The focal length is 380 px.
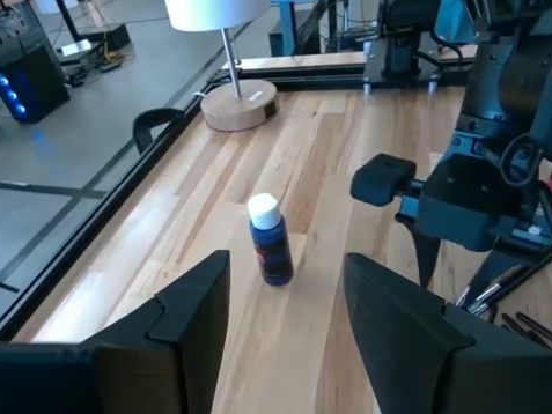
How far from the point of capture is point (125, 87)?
342.8 centimetres

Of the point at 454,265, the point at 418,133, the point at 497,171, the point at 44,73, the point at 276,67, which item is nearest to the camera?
the point at 497,171

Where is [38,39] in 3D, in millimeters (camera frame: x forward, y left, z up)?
(3229, 2135, 1505)

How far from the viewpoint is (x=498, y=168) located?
0.25 m

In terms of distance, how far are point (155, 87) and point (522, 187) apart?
11.416ft

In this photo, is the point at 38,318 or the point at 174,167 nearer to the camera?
the point at 38,318

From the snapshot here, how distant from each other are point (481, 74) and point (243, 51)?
339.5 centimetres

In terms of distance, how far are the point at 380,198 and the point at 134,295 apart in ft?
0.90

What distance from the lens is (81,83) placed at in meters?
3.70

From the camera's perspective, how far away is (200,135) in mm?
651

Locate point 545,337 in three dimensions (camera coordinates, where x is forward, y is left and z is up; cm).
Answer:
(30.7, -21.4, -10.4)

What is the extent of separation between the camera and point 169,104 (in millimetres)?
2973

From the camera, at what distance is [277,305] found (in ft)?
1.19

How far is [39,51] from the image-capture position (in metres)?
3.13

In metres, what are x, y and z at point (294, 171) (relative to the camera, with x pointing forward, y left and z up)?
(0.529, -0.025, 0.049)

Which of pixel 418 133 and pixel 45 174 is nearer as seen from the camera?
pixel 418 133

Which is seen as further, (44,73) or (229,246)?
(44,73)

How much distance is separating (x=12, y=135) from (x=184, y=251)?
3.36m

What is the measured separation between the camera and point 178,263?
42.5 cm

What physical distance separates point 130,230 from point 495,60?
0.42 meters

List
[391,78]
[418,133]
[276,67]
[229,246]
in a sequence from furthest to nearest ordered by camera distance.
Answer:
[276,67], [391,78], [418,133], [229,246]

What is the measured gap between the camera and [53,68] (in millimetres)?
3270

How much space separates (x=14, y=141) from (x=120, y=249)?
3171 mm
